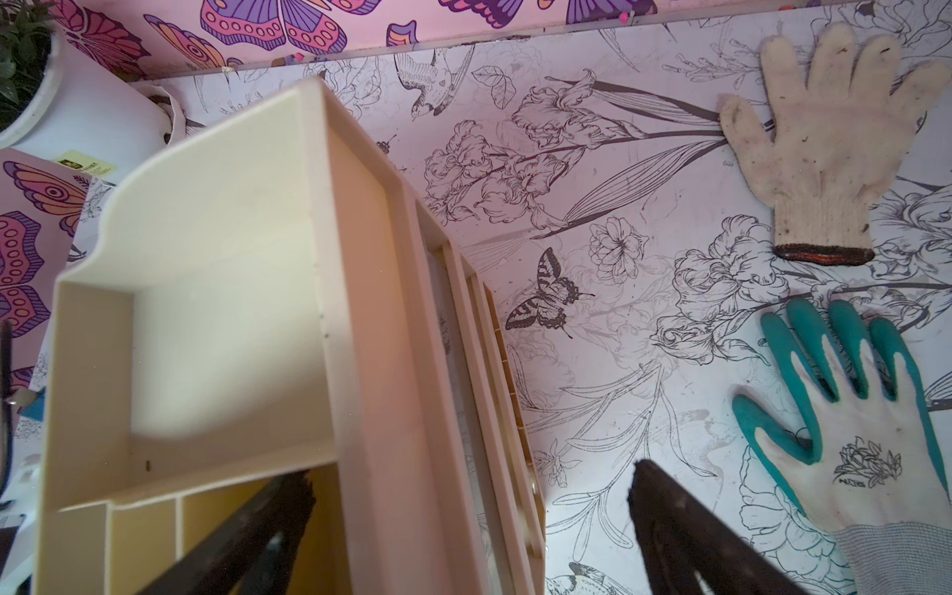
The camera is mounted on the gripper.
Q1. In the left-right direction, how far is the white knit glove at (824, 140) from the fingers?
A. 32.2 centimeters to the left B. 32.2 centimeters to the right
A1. B. 32.2 centimeters to the right

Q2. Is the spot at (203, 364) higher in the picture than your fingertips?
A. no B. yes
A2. B. yes

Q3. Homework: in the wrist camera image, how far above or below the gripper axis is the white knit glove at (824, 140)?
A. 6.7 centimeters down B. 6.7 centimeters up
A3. B. 6.7 centimeters up

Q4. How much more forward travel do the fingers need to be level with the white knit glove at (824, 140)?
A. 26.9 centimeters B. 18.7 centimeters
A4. A. 26.9 centimeters

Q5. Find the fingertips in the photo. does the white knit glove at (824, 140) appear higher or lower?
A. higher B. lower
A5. A. higher

